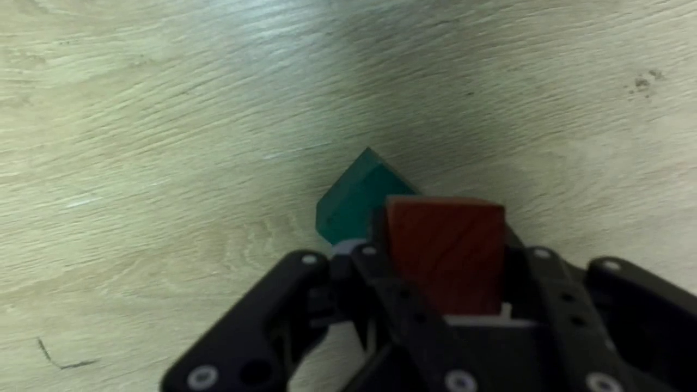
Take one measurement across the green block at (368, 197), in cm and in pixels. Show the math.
True span ≈ 5.4 cm
Endpoints: (328, 241), (394, 169)
Span in pixels = √((394 − 328)² + (241 − 169)²) = 98 px
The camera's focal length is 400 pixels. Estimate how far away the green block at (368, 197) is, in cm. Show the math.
Distance from the camera = focal length × true span ÷ span in pixels = 400 × 5.4 ÷ 98 = 22.0 cm
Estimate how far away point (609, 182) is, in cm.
26.8
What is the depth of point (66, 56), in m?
0.220
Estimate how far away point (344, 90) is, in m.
0.239
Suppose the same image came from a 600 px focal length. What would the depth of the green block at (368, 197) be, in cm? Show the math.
Distance from the camera = focal length × true span ÷ span in pixels = 600 × 5.4 ÷ 98 = 33.1 cm
